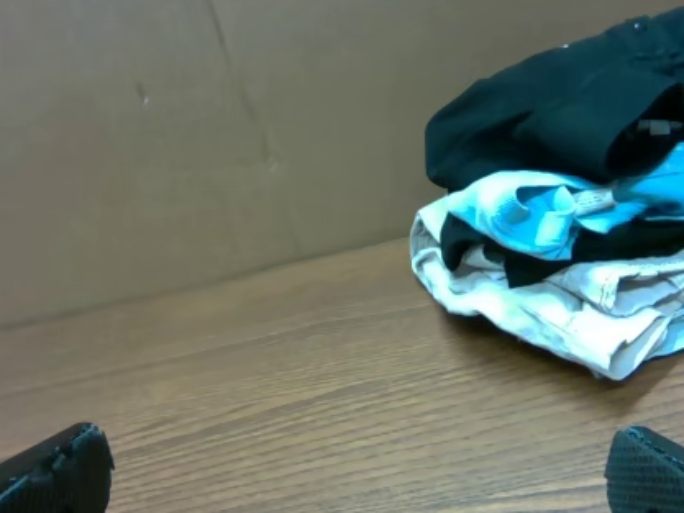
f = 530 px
When the point at (640, 153) and the point at (69, 81) are compared by distance to the camera, the closer is the point at (640, 153).
The distance from the point at (597, 164) to the point at (640, 153) is 5cm.
The point at (414, 410) has a depth from the camera of 37cm.
Taking depth into account, the point at (281, 405) and the point at (643, 174) are 30cm apart.
Along the optical axis, the point at (345, 30) is offset behind the point at (597, 164) by 22cm.
Between the point at (643, 174) and the point at (281, 405), the one that lies farther from the camera is the point at (281, 405).
